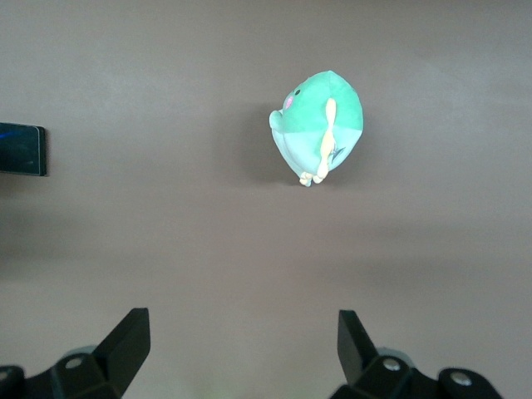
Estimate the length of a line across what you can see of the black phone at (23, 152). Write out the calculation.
True span ≈ 8.3 cm
Endpoints: (23, 125), (23, 174)
Span in the image = 174 − 125 = 49 px
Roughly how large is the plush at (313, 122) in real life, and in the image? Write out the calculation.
True span ≈ 10.9 cm
Endpoints: (288, 94), (346, 157)
Span in the image = √((346 − 288)² + (157 − 94)²) = 86 px
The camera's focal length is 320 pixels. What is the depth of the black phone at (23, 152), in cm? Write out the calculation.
Depth = focal length × true span / span in the image = 320 × 8.3 / 49 = 54.2 cm
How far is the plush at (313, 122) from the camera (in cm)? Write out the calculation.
Depth = focal length × true span / span in the image = 320 × 10.9 / 86 = 40.6 cm
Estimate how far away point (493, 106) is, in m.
0.550
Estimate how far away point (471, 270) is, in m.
0.602
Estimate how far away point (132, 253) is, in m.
0.592
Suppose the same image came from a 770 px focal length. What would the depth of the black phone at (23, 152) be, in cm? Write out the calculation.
Depth = focal length × true span / span in the image = 770 × 8.3 / 49 = 130.4 cm
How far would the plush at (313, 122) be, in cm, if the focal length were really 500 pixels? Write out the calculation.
Depth = focal length × true span / span in the image = 500 × 10.9 / 86 = 63.4 cm
